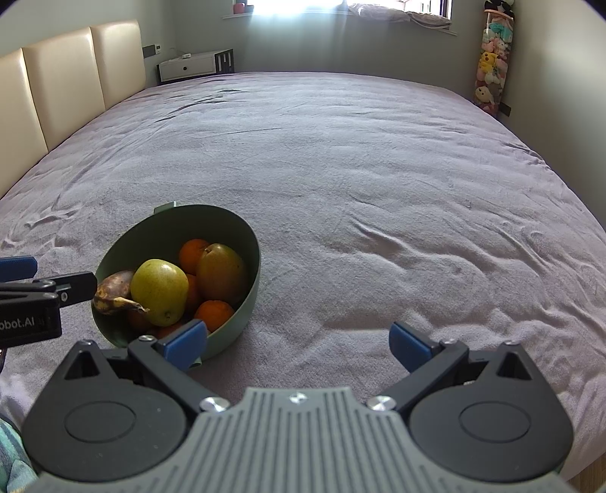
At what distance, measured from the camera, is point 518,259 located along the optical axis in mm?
354

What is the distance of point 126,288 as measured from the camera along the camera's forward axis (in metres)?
0.26

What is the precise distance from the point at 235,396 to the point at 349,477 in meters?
0.24

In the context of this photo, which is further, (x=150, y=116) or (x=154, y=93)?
(x=154, y=93)

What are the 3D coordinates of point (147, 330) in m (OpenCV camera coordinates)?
(-0.159, 0.079, 0.263)

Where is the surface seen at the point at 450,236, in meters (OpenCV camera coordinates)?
(0.230, -0.030, 0.387)

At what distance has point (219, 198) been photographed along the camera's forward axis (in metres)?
0.47

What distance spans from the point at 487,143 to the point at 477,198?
0.42 metres

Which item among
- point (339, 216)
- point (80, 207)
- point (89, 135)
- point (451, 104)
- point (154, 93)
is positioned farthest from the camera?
point (154, 93)

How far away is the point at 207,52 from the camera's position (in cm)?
170.3

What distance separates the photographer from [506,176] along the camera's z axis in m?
0.55

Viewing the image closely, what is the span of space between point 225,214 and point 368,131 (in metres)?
0.54

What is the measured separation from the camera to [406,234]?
39.4cm

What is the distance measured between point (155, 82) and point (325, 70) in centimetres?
129.5

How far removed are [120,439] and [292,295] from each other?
290 mm

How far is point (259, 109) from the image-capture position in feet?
2.73

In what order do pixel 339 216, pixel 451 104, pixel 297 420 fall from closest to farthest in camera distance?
pixel 297 420 → pixel 339 216 → pixel 451 104

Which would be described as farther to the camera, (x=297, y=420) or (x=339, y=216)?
(x=339, y=216)

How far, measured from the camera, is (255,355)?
10.89 inches

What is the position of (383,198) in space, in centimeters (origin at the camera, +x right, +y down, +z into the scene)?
(14.4, -9.7, 45.8)

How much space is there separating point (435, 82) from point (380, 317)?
7.691 ft

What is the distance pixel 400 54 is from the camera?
1694mm
